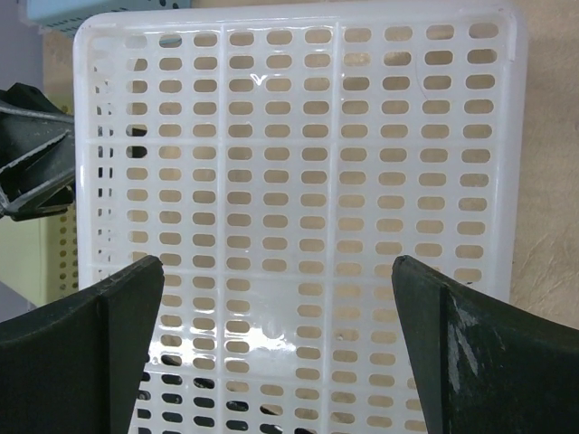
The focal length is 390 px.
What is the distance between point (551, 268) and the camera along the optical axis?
237 millimetres

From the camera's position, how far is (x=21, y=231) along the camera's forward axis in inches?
19.91

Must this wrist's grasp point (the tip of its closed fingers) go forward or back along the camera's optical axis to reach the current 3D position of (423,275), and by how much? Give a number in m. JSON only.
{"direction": "back", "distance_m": 0.028}

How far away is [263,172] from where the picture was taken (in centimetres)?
19.9

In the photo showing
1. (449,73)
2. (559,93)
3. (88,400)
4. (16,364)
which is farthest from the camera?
(559,93)

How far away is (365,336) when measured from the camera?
0.197m

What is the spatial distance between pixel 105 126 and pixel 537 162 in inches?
9.85

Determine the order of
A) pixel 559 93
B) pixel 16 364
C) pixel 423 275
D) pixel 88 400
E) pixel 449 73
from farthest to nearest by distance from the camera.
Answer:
1. pixel 559 93
2. pixel 449 73
3. pixel 423 275
4. pixel 88 400
5. pixel 16 364

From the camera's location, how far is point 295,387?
0.209m

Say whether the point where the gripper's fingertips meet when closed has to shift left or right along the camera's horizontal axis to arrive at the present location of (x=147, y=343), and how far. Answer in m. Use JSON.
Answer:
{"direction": "left", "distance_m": 0.043}

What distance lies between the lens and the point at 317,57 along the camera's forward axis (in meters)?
0.185

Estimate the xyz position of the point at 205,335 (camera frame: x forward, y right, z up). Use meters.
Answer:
(0.216, -0.047, -0.066)

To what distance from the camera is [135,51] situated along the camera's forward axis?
0.649ft

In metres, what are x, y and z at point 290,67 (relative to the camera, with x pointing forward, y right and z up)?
(0.188, 0.001, 0.071)

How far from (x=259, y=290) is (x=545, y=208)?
17.8 cm

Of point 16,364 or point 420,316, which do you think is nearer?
point 16,364

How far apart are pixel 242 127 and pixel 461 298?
13.6cm

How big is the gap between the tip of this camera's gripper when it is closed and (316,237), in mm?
53

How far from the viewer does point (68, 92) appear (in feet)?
1.915

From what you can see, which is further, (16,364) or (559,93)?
(559,93)

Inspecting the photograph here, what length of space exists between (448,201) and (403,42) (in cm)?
7.5

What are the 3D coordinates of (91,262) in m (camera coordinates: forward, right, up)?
(0.214, -0.110, -0.025)

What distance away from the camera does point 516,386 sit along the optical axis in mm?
73

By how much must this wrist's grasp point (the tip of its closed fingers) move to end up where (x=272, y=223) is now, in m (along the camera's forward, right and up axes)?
(0.052, -0.004, 0.014)

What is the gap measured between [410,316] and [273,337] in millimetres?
96

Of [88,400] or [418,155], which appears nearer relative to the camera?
[88,400]

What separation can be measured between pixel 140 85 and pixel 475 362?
0.194 metres
